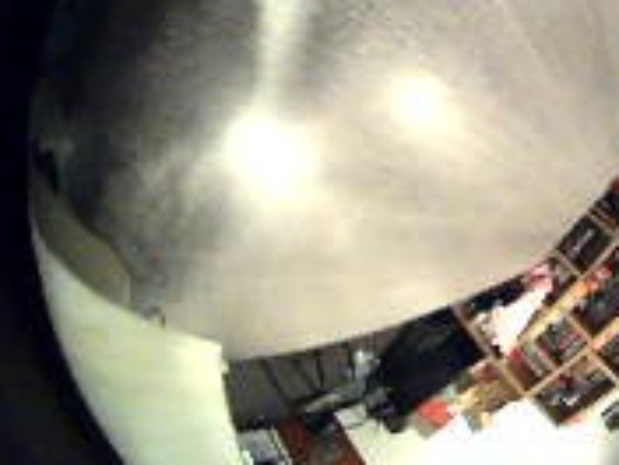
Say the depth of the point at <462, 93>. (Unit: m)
Estimated at 0.105 m.
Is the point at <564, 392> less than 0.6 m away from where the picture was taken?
nope
